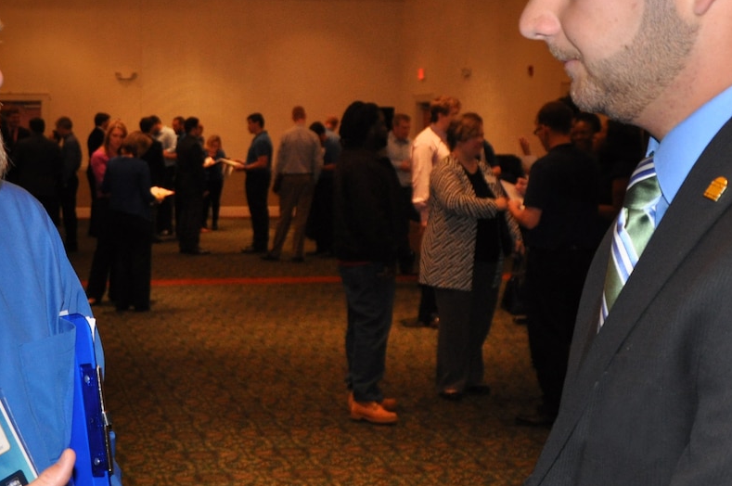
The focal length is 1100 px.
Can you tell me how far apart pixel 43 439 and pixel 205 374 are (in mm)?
5740

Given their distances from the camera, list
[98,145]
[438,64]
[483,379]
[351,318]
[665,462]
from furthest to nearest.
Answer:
[438,64] > [98,145] > [483,379] > [351,318] > [665,462]

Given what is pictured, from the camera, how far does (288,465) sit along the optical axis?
5.30 meters

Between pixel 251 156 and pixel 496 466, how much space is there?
10.6 m

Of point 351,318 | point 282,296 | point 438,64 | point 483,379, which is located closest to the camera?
point 351,318

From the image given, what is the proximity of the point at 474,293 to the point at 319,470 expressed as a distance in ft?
5.76

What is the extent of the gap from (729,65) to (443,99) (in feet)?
23.8

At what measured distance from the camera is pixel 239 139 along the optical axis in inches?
799

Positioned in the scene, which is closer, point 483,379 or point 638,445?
point 638,445

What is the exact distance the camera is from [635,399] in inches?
44.4

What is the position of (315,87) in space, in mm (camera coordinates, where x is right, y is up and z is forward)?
(-954, 2936, 20624)

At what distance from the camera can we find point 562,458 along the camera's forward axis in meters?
1.23

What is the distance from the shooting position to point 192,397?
6541 mm

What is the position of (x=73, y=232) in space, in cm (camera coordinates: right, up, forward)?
(-411, 15, 1515)

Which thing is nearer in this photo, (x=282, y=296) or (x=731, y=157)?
(x=731, y=157)

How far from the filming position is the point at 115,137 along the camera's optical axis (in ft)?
36.2

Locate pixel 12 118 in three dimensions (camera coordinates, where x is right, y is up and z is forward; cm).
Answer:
(-462, 163, 1398)

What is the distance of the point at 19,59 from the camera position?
750 inches

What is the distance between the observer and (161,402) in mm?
6387

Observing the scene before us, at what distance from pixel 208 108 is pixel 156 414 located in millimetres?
14531

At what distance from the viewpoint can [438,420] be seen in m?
6.19

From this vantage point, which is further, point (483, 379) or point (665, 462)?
point (483, 379)

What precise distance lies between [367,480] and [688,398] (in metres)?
4.15
